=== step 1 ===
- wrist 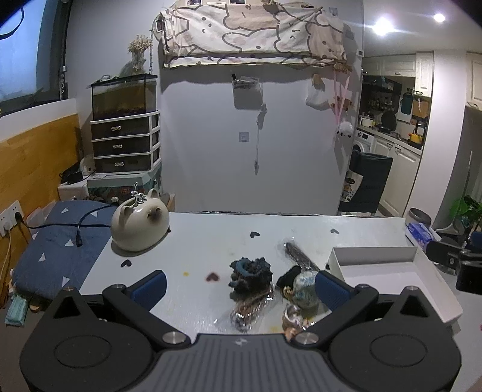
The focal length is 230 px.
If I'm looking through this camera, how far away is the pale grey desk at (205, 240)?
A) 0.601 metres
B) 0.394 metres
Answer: A) 0.601 metres
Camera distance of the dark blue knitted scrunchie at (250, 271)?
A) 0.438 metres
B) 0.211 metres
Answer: A) 0.438 metres
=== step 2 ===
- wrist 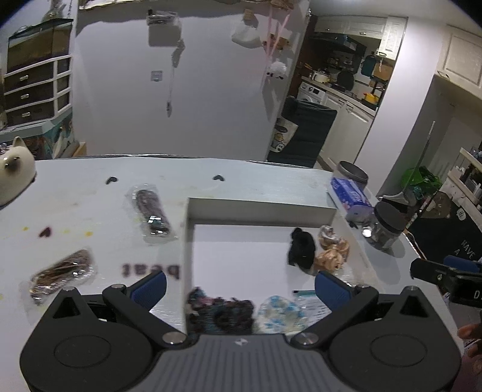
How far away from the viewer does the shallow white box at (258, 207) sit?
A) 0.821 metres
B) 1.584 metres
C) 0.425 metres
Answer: C) 0.425 metres
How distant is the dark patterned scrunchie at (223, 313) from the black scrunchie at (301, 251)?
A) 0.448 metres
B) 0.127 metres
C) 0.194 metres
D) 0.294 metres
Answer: C) 0.194 metres
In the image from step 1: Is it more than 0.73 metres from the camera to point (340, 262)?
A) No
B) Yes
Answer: A) No
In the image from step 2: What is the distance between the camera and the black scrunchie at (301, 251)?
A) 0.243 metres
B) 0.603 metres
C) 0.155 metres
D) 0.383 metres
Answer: D) 0.383 metres
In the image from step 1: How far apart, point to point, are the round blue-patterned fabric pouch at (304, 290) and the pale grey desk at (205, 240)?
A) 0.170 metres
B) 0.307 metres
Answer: B) 0.307 metres
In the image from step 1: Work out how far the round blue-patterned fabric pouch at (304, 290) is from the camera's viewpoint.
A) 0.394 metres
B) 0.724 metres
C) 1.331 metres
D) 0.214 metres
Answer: A) 0.394 metres
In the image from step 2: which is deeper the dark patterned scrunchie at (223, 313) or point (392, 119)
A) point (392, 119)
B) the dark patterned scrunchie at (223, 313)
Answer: A) point (392, 119)
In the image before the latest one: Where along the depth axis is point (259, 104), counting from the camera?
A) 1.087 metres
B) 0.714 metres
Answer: A) 1.087 metres
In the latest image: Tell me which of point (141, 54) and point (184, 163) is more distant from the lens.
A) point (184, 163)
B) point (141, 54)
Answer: B) point (141, 54)
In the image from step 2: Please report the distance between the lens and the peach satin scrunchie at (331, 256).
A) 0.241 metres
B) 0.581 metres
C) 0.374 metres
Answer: C) 0.374 metres
